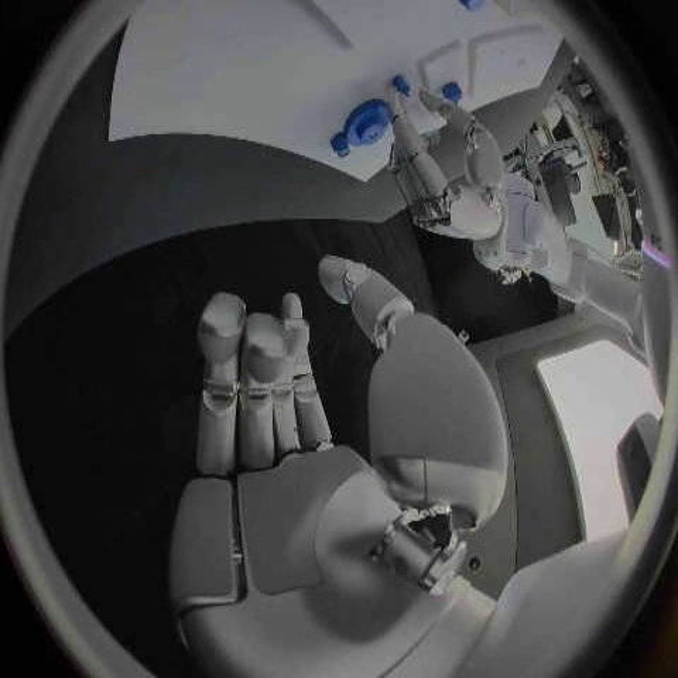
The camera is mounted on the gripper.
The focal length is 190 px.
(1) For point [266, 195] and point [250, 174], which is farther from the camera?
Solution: point [266, 195]
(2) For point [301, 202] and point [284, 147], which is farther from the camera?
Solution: point [301, 202]
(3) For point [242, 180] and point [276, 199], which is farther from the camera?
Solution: point [276, 199]
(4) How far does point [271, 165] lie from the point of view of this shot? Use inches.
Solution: around 7.4 inches
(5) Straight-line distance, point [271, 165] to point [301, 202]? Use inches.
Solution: around 4.9 inches
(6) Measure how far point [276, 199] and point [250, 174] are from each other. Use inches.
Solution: around 3.2 inches
